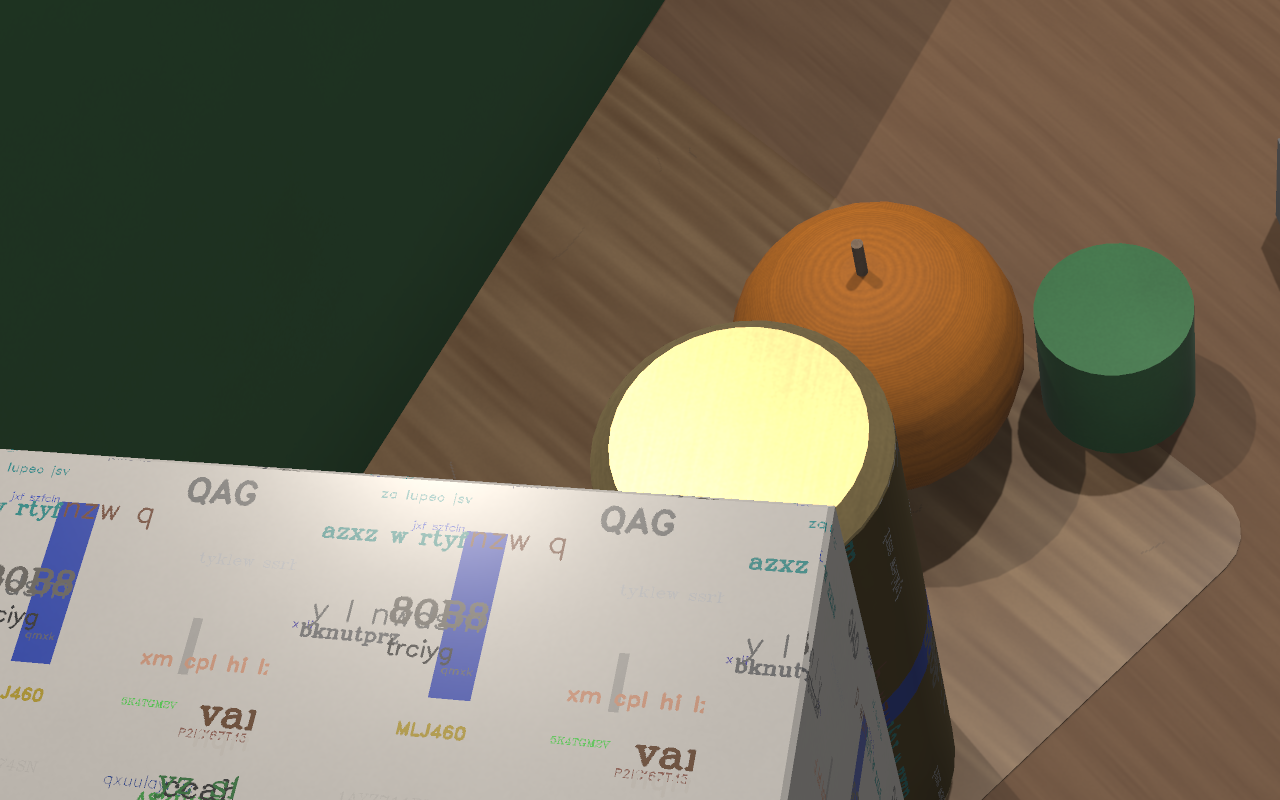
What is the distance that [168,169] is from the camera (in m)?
0.541

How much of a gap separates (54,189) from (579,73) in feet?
0.654

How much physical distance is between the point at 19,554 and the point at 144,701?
0.107 feet

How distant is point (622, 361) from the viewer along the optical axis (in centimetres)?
65.5

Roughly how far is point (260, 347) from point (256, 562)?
20.4cm

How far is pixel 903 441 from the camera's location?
1.922 feet

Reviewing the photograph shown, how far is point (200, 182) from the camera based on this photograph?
552 mm

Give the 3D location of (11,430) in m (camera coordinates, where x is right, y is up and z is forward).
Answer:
(-0.117, -0.006, 0.523)

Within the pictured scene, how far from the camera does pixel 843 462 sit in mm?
474

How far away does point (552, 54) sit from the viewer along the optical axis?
66.7cm

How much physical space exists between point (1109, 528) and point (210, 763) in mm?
283

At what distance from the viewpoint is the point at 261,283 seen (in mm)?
584

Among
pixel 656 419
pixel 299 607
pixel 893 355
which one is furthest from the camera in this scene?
pixel 893 355

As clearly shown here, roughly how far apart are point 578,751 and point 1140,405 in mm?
266

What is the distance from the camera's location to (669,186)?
680 millimetres

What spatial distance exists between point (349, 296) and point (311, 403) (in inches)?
0.98

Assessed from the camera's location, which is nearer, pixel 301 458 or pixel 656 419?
pixel 656 419

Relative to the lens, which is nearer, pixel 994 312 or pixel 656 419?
pixel 656 419

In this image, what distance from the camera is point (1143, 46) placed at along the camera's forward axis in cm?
67.8

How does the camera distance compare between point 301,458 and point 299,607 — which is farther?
point 301,458

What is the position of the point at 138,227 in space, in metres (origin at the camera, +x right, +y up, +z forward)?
(-0.096, 0.033, 0.538)

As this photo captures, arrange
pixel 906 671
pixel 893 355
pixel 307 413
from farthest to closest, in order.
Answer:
1. pixel 307 413
2. pixel 893 355
3. pixel 906 671

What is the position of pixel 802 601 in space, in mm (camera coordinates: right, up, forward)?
(22, -27, 374)
